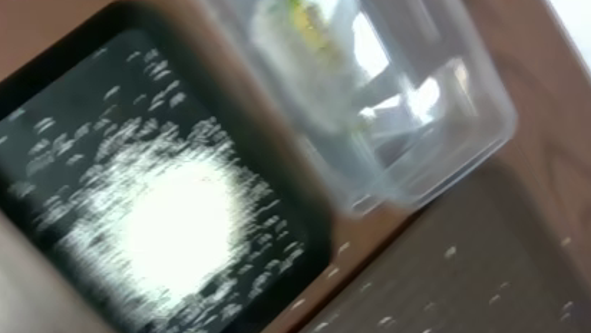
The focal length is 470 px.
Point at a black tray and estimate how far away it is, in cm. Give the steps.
Position in the image: (59, 148)
Opposite edges: (32, 62), (273, 317)
Size in pixels = √((273 − 32)² + (317 − 62)²) = 351 px
Actual size ≈ 29.3 cm
Distance = focal length × actual size / size in pixels = 470 × 29.3 / 351 = 39.2 cm
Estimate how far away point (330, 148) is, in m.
0.420
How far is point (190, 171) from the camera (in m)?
0.399
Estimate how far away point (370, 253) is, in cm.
44.9
